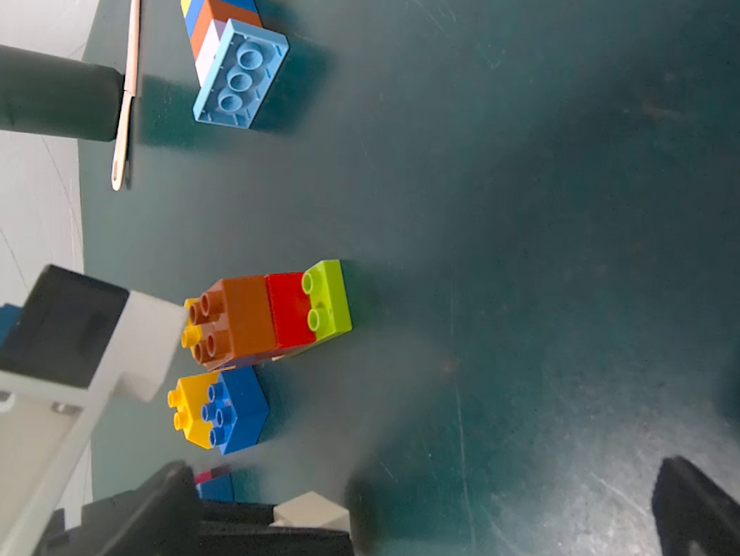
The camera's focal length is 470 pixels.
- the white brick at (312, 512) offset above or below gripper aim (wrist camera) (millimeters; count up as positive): -105
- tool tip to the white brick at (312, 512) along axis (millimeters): 67
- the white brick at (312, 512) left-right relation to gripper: left
